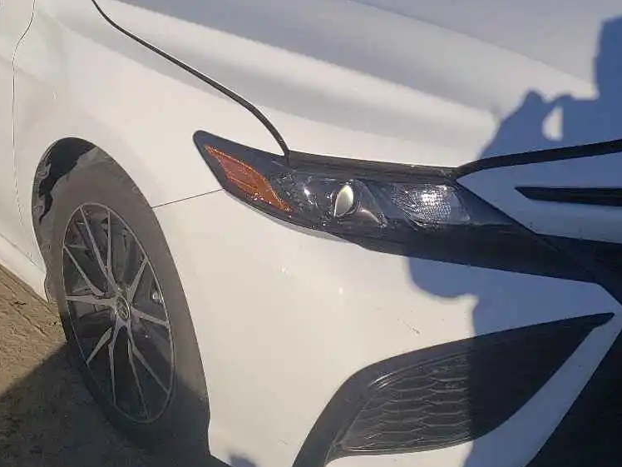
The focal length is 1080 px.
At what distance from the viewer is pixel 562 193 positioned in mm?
2187

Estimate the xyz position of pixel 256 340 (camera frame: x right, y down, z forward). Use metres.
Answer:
(-0.11, 0.22, 2.25)

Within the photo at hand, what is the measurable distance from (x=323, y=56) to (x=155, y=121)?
0.41 m

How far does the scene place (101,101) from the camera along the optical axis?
2.57 meters

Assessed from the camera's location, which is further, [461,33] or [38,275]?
[38,275]

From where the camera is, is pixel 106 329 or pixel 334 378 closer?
pixel 334 378

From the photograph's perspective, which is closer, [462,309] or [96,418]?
[462,309]

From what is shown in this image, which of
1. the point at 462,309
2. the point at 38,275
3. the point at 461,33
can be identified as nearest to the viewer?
the point at 462,309

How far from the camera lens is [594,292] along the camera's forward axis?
2.15 m

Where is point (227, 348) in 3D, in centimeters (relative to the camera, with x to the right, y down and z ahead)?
(-18, 24, 232)

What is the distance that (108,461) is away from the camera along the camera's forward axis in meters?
2.97

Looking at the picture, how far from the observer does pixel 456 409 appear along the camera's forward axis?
2.19m

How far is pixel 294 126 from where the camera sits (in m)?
2.26

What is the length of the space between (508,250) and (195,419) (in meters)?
0.82

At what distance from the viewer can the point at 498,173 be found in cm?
219

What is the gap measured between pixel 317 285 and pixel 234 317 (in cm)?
23

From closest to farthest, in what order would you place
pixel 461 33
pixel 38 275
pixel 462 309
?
pixel 462 309
pixel 461 33
pixel 38 275

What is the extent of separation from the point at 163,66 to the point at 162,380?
0.75m

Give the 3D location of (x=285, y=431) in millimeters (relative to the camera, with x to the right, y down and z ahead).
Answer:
(-52, 403, 2265)

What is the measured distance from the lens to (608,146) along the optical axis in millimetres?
2245

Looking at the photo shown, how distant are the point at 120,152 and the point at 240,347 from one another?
554 millimetres

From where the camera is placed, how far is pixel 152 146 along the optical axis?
2.42 m

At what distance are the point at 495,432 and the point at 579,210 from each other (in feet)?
1.56
